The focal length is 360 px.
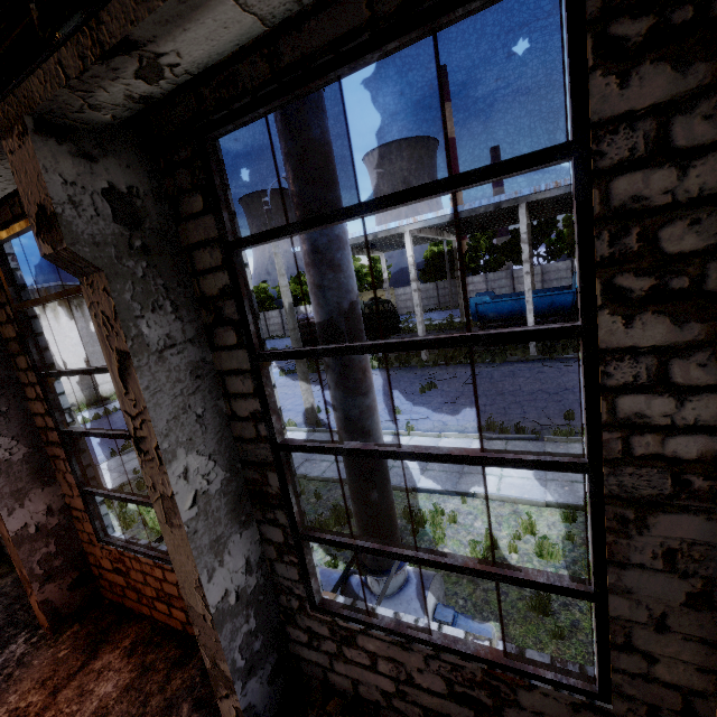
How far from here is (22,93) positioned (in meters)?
2.46

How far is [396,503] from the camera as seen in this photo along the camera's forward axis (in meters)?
8.79

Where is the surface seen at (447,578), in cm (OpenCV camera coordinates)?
(159, 394, 641)

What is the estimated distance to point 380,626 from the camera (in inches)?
148

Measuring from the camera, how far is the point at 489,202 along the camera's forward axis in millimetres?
17672

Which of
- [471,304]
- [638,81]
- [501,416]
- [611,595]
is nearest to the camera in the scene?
[638,81]

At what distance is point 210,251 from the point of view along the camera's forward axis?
3.40 meters

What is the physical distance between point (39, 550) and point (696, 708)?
335 inches

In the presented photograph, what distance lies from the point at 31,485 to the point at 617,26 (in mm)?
8806

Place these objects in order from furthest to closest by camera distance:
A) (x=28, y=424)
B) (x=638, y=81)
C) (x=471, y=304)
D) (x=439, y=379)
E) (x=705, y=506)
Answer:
1. (x=471, y=304)
2. (x=439, y=379)
3. (x=28, y=424)
4. (x=705, y=506)
5. (x=638, y=81)

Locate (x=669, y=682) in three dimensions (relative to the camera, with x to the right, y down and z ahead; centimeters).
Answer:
(224, 234, 258)

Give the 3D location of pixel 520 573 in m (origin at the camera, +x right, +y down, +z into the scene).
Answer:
(1.33, 1.77, 2.95)

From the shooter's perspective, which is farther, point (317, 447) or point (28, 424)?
point (28, 424)

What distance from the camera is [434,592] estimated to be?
16.6 feet

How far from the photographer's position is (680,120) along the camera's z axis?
182 centimetres

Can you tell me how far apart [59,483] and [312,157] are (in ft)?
22.6

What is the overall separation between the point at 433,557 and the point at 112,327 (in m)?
3.47

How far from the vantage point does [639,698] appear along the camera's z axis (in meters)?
2.71

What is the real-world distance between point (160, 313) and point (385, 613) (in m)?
3.94

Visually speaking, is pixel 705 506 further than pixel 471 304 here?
No

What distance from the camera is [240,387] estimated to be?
3703 millimetres

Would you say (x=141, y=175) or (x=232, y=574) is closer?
(x=141, y=175)

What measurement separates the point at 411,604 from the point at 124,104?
6051 millimetres
